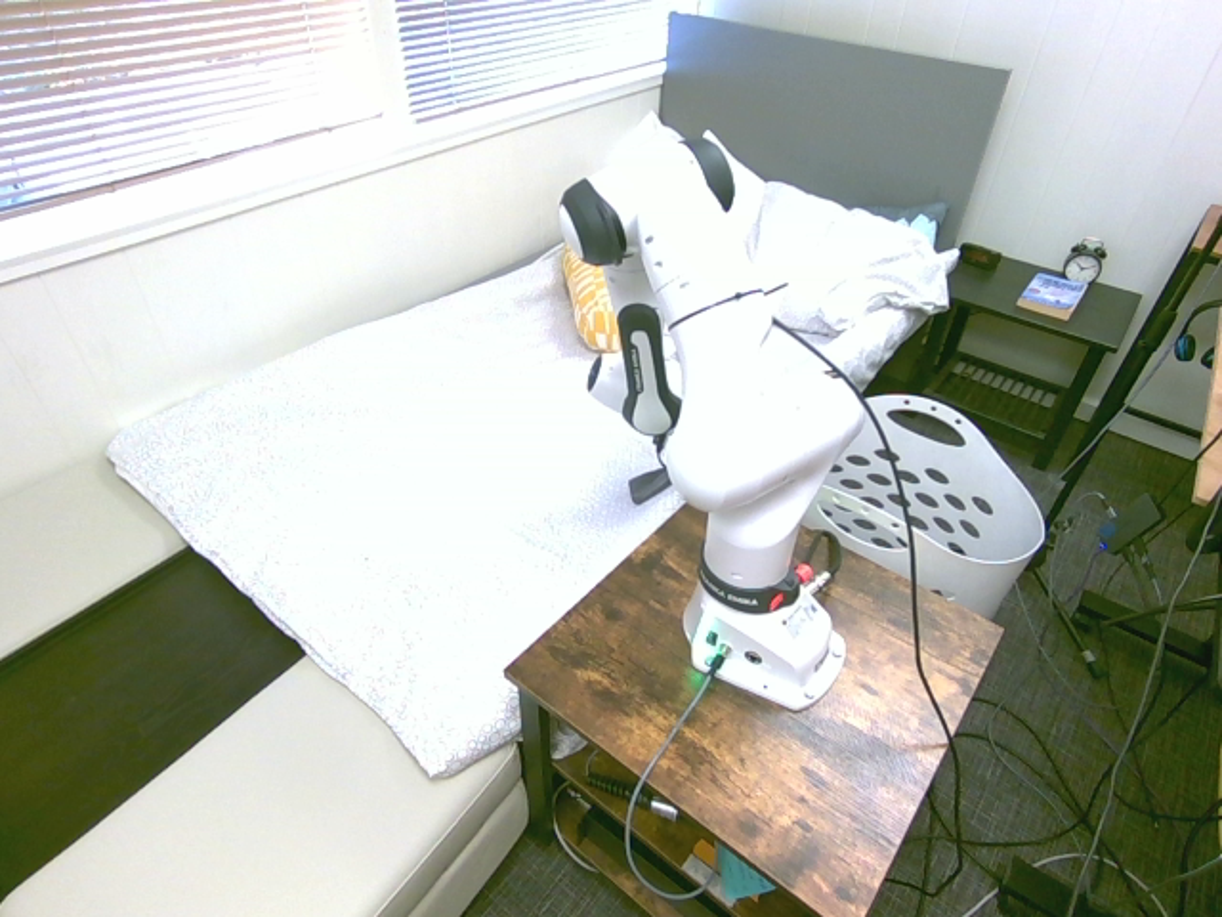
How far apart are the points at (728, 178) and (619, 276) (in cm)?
22.2
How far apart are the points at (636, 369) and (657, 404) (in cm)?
7.3
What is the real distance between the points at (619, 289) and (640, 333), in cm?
6.9
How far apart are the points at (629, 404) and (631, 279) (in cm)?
21.3
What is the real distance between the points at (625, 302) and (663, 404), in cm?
18.1
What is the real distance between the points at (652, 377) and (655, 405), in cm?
5.6
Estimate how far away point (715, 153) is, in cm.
87.9
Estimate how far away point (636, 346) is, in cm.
110.3
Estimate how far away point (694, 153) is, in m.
0.876
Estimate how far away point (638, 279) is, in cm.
105.0
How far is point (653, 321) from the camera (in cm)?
107.7
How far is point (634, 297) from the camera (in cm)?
106.5
